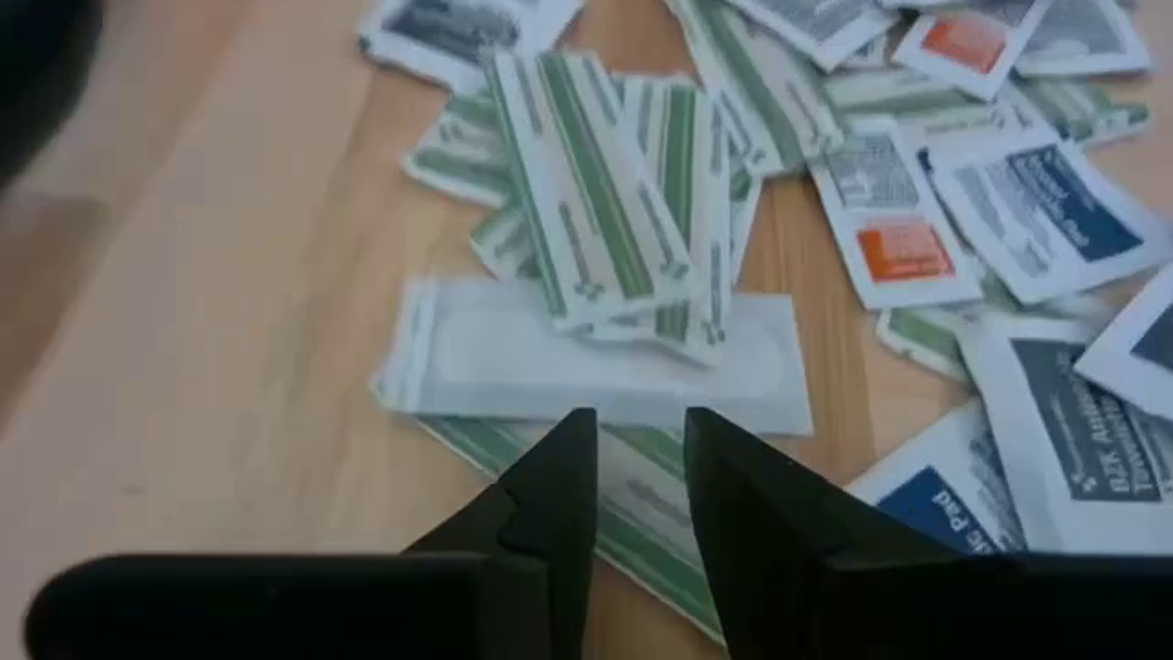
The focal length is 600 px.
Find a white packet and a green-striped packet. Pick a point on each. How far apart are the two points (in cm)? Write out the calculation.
White packet: at (1085, 450), depth ≈ 12.2 cm
Green-striped packet: at (609, 244), depth ≈ 14.2 cm
Gap across the image ≈ 10.8 cm
Depth gap = 14.2 − 12.2 = 2.0 cm
Straight-line distance = √(gap across the image² + depth gap²) = √(10.8² + 2.0²) = 11.0 cm
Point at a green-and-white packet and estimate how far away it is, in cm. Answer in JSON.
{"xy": [763, 81], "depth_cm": 17.1}
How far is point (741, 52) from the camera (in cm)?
17.7
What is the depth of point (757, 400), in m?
0.13
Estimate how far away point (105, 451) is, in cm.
11.3
